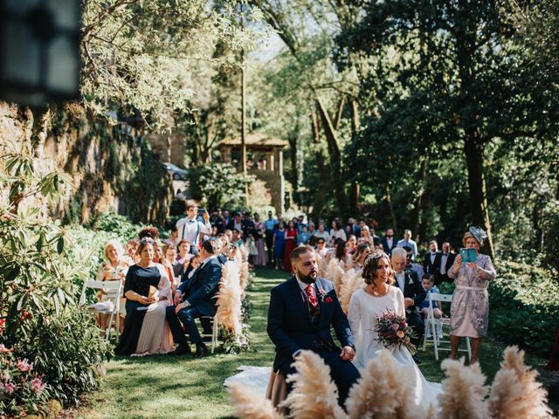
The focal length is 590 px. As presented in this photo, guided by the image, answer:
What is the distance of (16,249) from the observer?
18.5 feet

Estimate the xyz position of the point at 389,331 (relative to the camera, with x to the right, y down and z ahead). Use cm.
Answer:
(106, 118, 571)

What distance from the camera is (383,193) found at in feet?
92.1

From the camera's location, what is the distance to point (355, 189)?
3105cm

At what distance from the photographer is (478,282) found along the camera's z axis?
860 centimetres

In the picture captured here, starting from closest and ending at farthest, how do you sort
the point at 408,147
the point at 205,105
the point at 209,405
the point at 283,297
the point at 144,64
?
the point at 283,297, the point at 209,405, the point at 144,64, the point at 408,147, the point at 205,105

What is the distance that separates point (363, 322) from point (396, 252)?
267 cm

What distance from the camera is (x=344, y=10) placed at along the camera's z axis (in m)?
26.9

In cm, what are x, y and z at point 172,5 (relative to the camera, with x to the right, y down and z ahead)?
(-209, -399, 1157)

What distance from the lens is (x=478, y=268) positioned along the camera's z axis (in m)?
8.42

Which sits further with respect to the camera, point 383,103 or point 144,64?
point 383,103

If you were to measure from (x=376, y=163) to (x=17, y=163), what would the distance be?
1398 centimetres

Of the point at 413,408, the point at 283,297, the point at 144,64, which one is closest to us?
the point at 413,408

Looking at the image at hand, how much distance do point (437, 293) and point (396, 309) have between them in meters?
4.56

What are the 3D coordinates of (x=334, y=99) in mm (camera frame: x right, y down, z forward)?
(3126, -6177, 33312)

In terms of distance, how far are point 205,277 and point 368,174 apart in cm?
1055

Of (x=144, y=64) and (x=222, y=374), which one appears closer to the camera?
(x=222, y=374)

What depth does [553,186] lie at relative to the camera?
22.3 m

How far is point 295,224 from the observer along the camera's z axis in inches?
998

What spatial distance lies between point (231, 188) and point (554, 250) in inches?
869

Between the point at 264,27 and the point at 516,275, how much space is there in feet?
35.3

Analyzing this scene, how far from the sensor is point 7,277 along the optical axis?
5355 millimetres

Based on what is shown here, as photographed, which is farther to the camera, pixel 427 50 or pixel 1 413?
pixel 427 50
